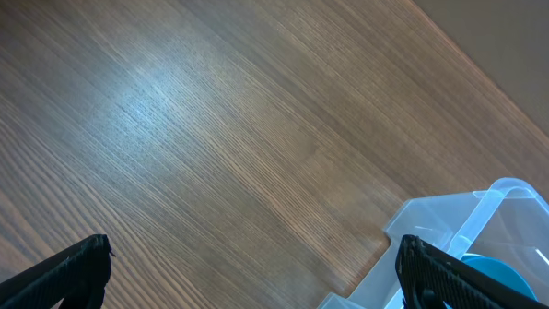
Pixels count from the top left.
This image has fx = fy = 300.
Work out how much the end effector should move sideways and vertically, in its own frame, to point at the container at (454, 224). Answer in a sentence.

To line the gripper up with the container at (454, 224) in its own frame, it should move 18.8 centimetres to the right and 11.9 centimetres down.

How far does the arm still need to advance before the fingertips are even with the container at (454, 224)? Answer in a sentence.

Along where the gripper points, the separation between its tips and the container at (454, 224) is 14.8 centimetres.

